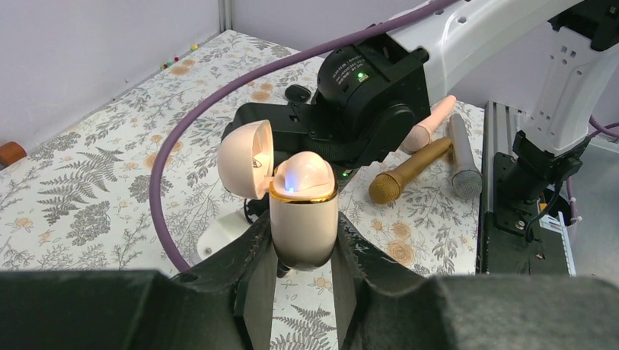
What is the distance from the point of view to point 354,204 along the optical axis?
0.527 m

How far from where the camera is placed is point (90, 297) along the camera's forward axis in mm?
32

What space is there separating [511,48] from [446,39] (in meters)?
0.629

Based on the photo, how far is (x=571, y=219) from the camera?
1.822ft

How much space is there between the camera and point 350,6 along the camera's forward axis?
2.573 ft

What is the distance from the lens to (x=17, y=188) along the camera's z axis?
471 millimetres

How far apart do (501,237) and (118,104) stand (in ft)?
2.370

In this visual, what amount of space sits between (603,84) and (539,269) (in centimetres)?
26.7

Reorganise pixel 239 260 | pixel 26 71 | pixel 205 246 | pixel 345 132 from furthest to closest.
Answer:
pixel 26 71, pixel 205 246, pixel 345 132, pixel 239 260

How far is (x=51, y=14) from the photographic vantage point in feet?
1.637

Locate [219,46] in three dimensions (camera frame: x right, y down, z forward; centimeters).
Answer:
(-23.0, -32.8, 83.5)

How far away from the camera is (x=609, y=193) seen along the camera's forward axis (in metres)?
0.620

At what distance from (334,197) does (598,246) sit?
0.634 meters

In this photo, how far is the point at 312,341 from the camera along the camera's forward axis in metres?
0.376

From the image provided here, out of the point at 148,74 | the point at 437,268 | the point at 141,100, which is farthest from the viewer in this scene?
the point at 148,74

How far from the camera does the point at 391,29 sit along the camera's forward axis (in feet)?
0.820

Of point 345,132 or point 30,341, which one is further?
point 345,132

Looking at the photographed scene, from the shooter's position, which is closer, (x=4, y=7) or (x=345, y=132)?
(x=345, y=132)

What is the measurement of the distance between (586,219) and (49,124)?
37.27 inches

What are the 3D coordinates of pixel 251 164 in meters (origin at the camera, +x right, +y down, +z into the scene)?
(-0.017, -0.003, 0.095)

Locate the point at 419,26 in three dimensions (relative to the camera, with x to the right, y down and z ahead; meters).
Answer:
(0.081, -0.110, 0.241)

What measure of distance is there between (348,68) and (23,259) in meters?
0.454

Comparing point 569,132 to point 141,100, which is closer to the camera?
point 569,132
